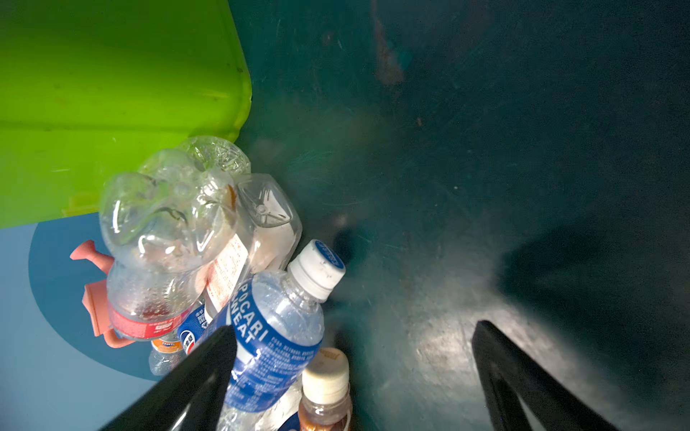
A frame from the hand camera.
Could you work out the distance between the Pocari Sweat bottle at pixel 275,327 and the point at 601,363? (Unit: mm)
136
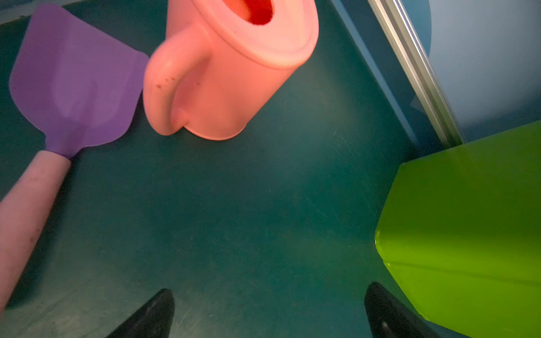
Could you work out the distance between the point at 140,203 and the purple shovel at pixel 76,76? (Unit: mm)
103
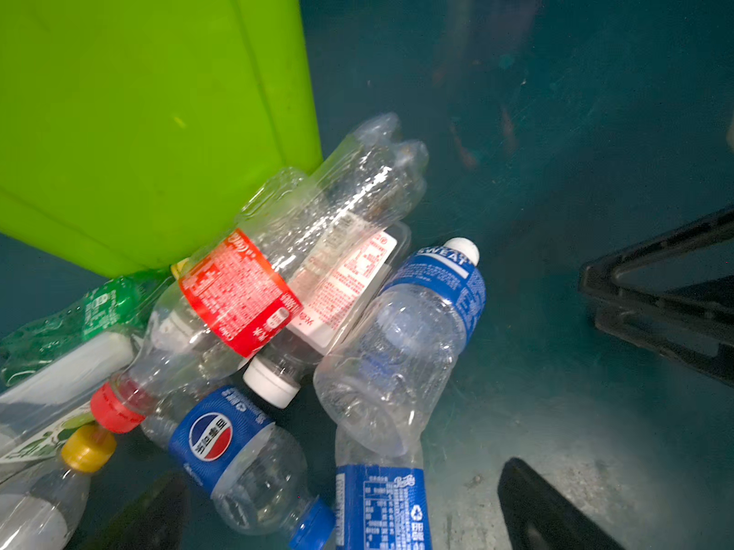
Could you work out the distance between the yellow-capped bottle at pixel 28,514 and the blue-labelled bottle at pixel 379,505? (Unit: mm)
228
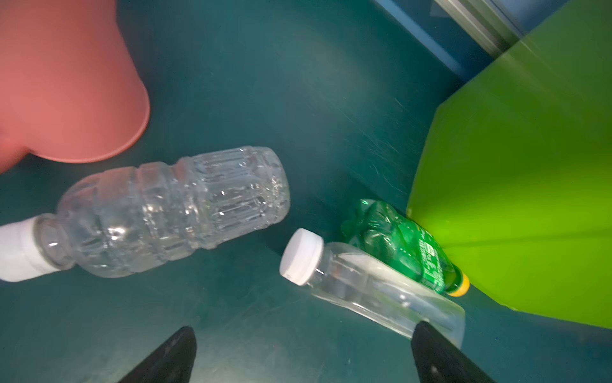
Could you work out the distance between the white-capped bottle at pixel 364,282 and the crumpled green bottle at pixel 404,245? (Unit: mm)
60
